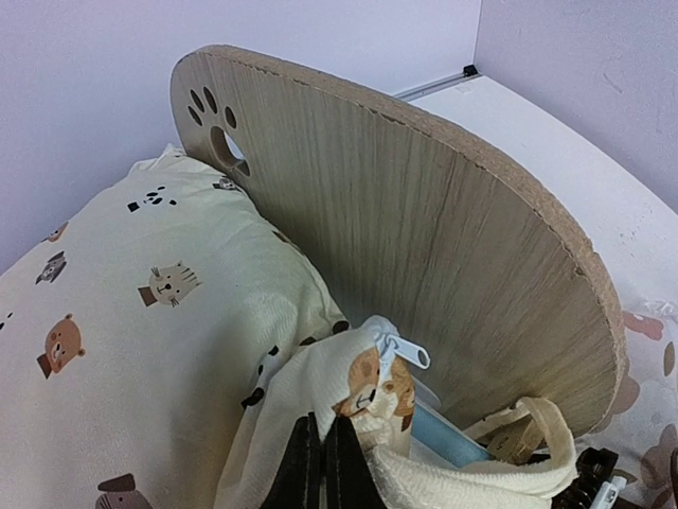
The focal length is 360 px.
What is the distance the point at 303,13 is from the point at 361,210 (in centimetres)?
40.0

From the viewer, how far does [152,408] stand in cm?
15.5

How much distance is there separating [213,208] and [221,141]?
0.061m

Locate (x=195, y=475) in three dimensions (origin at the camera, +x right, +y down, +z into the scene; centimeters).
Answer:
(-6.3, 10.7, 13.9)

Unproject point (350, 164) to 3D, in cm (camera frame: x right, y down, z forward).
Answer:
(0.9, -3.7, 15.4)

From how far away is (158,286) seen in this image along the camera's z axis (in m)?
0.195

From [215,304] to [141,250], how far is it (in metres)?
0.077

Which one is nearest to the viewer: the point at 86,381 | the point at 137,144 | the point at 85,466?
the point at 85,466

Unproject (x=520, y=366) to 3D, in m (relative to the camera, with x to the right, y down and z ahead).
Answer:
(0.093, 0.057, 0.151)

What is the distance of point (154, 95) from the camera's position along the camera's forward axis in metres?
0.395

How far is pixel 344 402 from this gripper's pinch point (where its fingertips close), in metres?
0.015

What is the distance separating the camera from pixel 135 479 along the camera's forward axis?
0.137 m

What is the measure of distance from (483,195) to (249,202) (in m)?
0.174

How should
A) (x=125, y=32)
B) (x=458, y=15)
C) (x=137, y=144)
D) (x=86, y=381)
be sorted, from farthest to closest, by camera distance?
(x=458, y=15)
(x=137, y=144)
(x=125, y=32)
(x=86, y=381)

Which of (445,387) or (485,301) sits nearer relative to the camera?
(485,301)

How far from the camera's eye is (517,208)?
0.333ft

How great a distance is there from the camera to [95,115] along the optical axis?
364 millimetres

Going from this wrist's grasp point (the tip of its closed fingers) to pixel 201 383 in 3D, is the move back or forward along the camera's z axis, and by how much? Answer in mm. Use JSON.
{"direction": "forward", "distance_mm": 66}

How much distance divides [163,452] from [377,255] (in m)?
0.150

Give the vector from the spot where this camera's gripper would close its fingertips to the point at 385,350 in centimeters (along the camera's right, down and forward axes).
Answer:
(1.6, -2.4, 0.7)

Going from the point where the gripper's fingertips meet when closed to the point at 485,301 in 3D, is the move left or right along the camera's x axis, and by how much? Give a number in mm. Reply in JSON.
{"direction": "right", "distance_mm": 67}

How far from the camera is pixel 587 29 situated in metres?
0.412

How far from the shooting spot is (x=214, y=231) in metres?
0.219

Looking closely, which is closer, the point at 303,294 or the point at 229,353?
the point at 229,353

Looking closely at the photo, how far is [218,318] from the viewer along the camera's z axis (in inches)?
6.92

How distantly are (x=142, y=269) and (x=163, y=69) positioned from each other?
0.308 meters

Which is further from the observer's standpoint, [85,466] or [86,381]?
[86,381]
